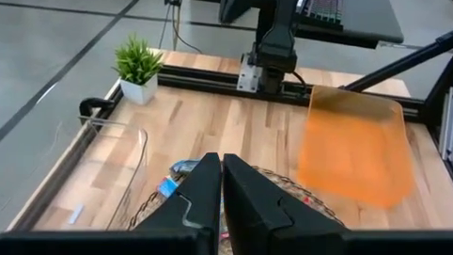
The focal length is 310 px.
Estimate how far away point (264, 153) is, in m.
0.629
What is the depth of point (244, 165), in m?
0.094
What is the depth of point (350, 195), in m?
0.545
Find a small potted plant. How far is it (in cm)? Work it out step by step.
Location: (137, 67)
Edge pixels: (130, 99), (142, 40)
Size in pixels = sqrt((142 - 130)**2 + (99 - 40)**2) = 60 px
Actual size ~ 14.4 cm
Depth = focal length * actual size / size in pixels = 310 * 14.4 / 60 = 74.4 cm
